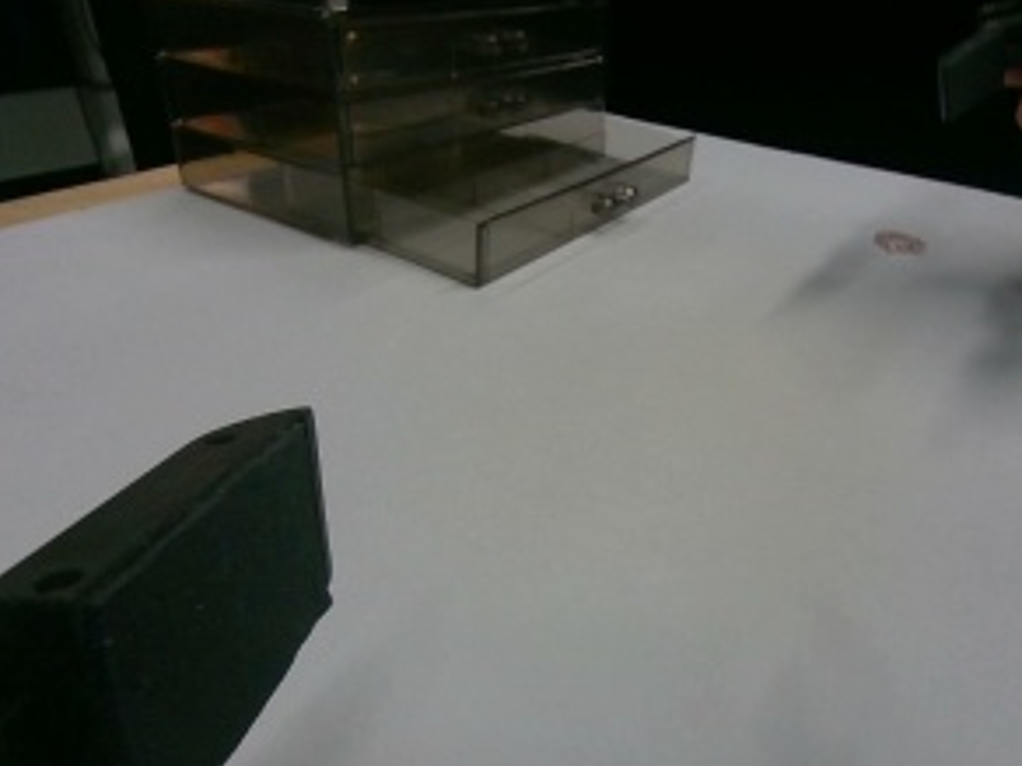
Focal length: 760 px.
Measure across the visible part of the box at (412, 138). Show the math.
Real span ≈ 34.6 cm
Edge pixels: (173, 138), (687, 138)
Span in pixels = 687 - 173 = 514 px
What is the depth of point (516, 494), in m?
0.232
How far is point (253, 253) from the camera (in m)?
0.365
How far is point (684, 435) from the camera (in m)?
0.264
